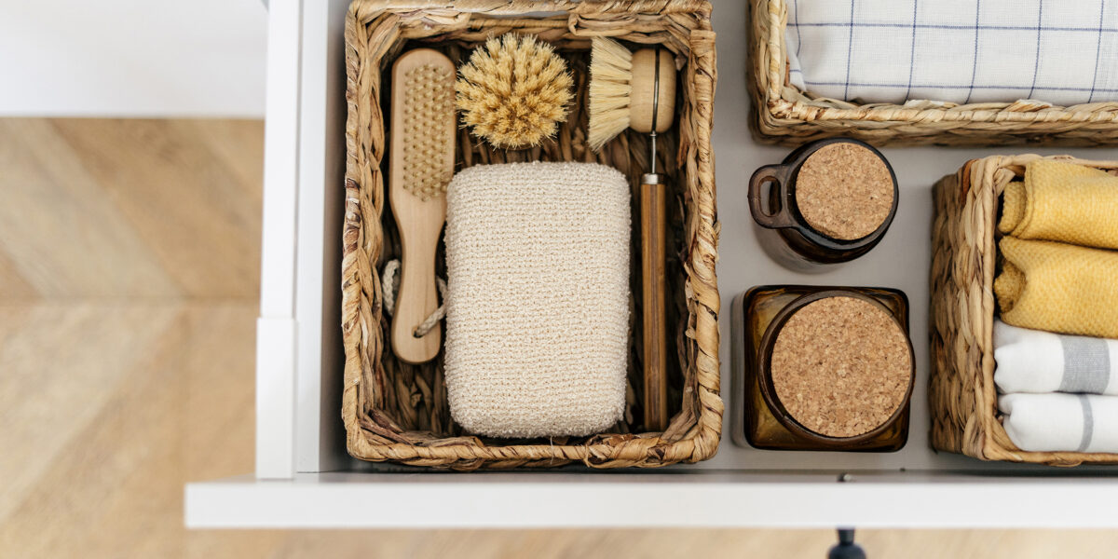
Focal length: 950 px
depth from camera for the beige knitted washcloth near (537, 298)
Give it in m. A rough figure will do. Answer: Around 0.55 meters.
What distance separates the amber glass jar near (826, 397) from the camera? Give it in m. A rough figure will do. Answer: Maybe 0.51 meters.
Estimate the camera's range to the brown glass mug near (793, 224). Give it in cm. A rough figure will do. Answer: Looks like 53 centimeters.
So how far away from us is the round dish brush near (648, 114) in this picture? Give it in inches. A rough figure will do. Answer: About 23 inches from the camera.
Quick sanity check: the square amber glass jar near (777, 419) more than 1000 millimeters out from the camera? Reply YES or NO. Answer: NO
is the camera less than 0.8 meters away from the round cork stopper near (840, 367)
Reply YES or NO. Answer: YES
